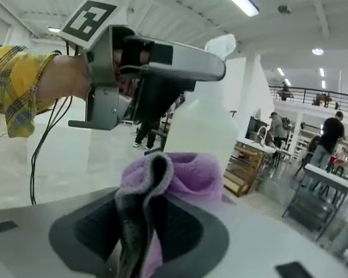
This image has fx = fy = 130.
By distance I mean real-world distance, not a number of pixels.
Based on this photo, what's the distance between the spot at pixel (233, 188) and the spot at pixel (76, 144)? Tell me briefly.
About 2.235 m, straight-line.

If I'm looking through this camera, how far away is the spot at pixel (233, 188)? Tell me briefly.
1.959 m from the camera.

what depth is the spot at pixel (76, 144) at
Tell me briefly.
About 1.189 m from the camera.

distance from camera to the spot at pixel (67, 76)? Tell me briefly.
Roughly 0.098 m from the viewpoint.

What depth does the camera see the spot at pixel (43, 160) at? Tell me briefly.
Close to 0.997 m.

